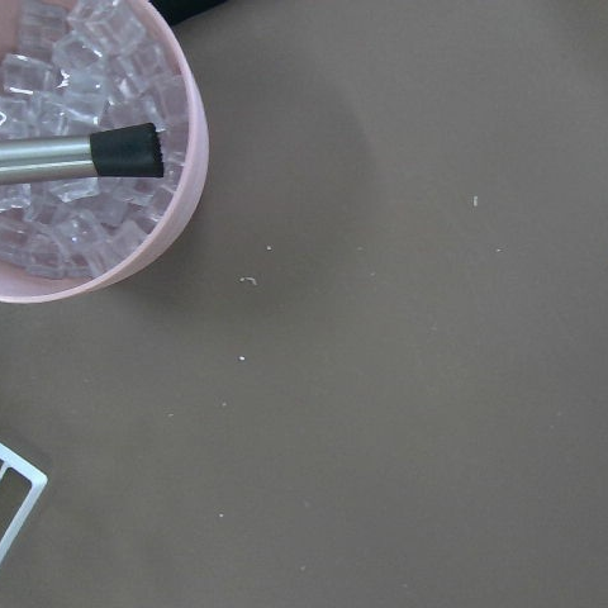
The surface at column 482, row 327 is 0.0 cm above the work surface.
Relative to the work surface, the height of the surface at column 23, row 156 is 9.5 cm.
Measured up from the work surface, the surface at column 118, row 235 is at 5.3 cm.
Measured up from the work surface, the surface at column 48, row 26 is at 6.7 cm.
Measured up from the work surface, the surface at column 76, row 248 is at 5.4 cm.
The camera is 40.4 cm above the work surface.
